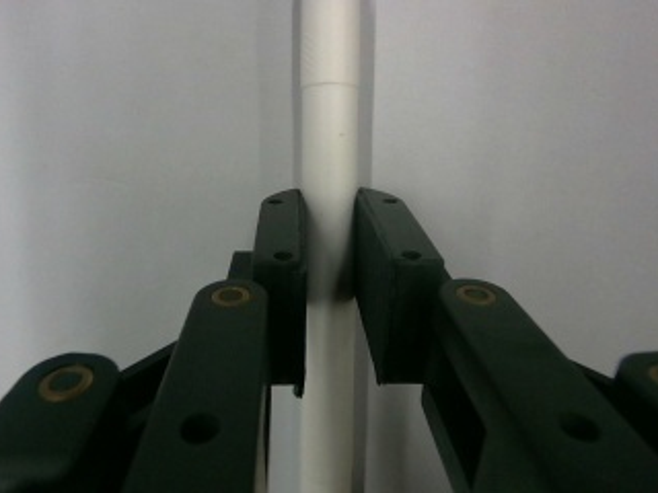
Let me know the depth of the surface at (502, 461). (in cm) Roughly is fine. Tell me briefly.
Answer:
I'd say 6 centimeters.
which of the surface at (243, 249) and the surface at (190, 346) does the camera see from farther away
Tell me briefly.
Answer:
The farther one is the surface at (243, 249).
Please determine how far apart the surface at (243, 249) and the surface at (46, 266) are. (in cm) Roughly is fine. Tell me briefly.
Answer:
Approximately 6 centimeters.
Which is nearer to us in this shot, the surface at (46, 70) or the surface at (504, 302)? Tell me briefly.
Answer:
Looks like the surface at (504, 302).
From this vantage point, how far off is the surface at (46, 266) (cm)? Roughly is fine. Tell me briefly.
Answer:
That's 12 centimeters.
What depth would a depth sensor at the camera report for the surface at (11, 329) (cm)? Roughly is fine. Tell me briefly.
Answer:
12 centimeters from the camera.
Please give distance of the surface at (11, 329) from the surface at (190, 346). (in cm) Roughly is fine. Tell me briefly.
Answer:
About 10 centimeters, straight-line.
